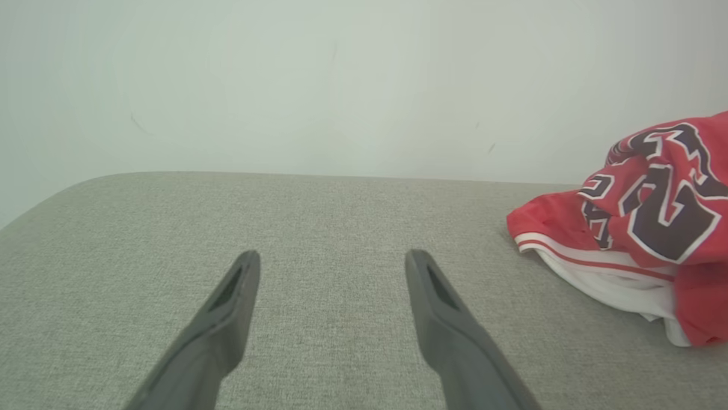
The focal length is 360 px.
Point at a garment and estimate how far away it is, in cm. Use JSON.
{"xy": [668, 240], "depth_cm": 19.3}
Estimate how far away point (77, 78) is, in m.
0.540
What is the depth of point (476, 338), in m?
0.076
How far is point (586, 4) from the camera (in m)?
0.485
